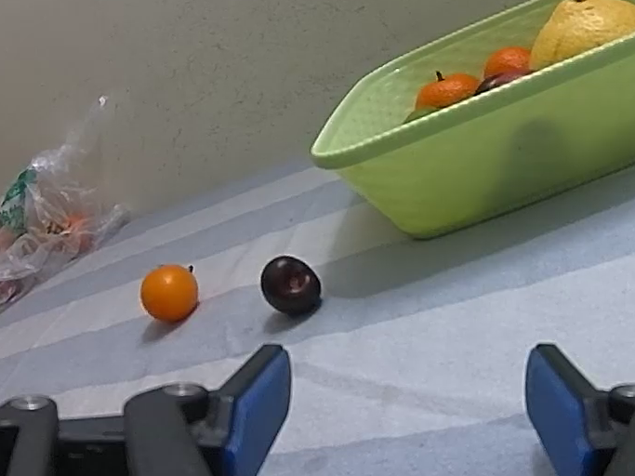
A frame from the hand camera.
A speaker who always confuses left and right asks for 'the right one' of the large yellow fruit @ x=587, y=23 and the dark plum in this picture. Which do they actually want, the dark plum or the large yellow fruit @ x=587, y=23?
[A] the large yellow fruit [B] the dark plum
[B] the dark plum
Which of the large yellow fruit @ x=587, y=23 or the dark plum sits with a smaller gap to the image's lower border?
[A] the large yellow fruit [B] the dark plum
[B] the dark plum
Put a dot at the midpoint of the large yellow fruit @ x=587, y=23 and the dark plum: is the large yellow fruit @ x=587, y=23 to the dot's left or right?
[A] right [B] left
[A] right
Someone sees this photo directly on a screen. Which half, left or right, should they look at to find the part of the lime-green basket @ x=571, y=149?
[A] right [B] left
[A] right
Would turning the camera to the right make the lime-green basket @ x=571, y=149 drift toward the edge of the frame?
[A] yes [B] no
[B] no
